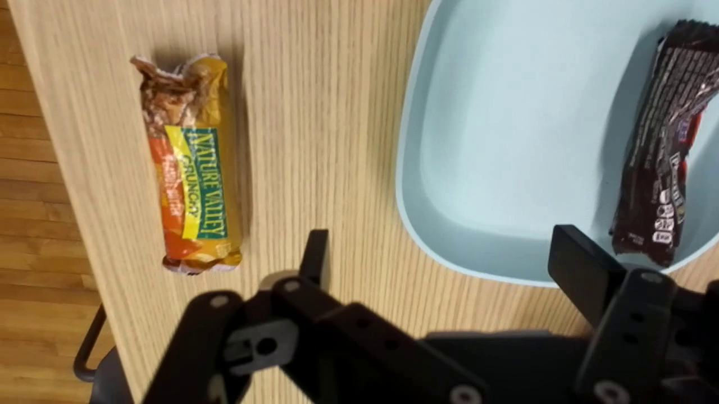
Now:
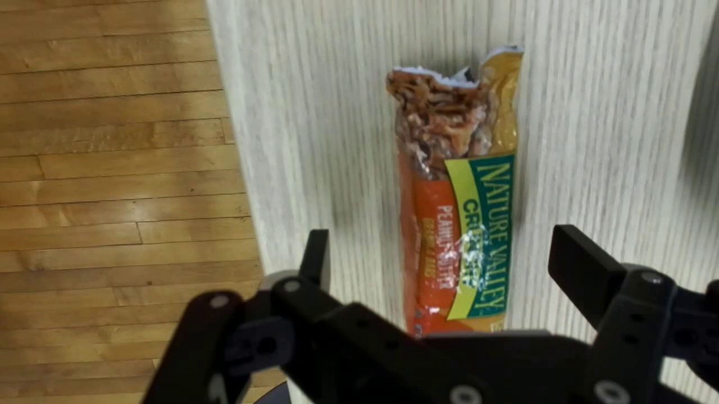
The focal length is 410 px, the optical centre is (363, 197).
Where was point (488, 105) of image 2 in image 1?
[199, 92]
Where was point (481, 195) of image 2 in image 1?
[192, 153]
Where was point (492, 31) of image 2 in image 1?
[220, 38]
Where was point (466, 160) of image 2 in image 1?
[179, 127]
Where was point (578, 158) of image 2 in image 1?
[293, 138]
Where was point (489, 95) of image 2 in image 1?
[202, 84]
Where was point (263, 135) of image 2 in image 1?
[56, 86]
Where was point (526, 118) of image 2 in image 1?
[252, 104]
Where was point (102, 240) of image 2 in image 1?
[35, 155]
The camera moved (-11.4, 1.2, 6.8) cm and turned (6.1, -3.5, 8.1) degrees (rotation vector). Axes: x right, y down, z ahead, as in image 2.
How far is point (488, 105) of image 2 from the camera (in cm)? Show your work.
Match in image 1: (199, 92)
Lens distortion: small
With the camera's turn undone = (199, 92) rotated by (-6.1, 3.5, -8.1) degrees = (220, 160)
Shift in x = 220 - 488 = -268 px
Pixels from centre = 220 - 363 = -143 px
Depth = (focal length · move right - pixels from centre · move ahead) / shift = (410 · (-11.4) - (-143) · 6.8) / (-268) = (-4674 - (-972.4)) / (-268) = -3701.6 / (-268) = 13.8 cm
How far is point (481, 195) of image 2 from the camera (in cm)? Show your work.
Match in image 1: (192, 153)
Lens distortion: small
With the camera's turn undone = (192, 153) rotated by (-6.1, 3.5, -8.1) degrees = (220, 219)
Shift in x = 220 - 481 = -261 px
Pixels from centre = 220 - 363 = -143 px
Depth = (focal length · move right - pixels from centre · move ahead) / shift = (410 · (-11.4) - (-143) · 6.8) / (-261) = (-4674 - (-972.4)) / (-261) = -3701.6 / (-261) = 14.2 cm
